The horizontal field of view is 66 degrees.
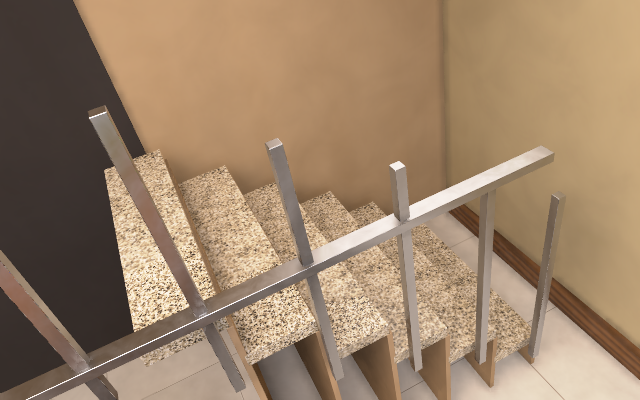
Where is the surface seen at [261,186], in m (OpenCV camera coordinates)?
(-0.287, -0.066, 2.428)

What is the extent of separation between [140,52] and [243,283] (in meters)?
1.144

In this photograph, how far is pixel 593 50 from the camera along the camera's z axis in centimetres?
166.4

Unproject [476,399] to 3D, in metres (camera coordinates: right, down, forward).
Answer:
(0.668, 0.851, 2.110)

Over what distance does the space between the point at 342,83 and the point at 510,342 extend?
1.348 m

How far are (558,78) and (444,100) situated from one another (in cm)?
81.8

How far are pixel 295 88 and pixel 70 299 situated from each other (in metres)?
1.422

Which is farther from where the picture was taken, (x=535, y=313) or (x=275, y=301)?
(x=535, y=313)

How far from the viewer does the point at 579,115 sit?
6.008 ft

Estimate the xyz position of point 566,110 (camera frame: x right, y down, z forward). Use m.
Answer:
(0.936, -0.340, 1.879)

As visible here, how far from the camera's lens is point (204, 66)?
2002 millimetres

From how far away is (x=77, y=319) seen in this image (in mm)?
2364

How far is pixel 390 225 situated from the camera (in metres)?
1.237

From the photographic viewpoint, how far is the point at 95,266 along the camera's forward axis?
2.255m

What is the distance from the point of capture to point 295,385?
2.311 metres

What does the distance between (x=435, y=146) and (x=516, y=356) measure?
1173mm

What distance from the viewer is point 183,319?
1.119 meters

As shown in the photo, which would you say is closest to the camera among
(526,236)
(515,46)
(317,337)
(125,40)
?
(317,337)

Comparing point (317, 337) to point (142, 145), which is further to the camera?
point (142, 145)

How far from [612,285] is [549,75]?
2.945ft

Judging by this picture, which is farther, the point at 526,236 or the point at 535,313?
the point at 526,236

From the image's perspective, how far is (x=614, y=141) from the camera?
1734mm

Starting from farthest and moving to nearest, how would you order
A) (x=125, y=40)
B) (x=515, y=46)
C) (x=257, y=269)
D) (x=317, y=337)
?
(x=515, y=46) > (x=125, y=40) > (x=257, y=269) > (x=317, y=337)
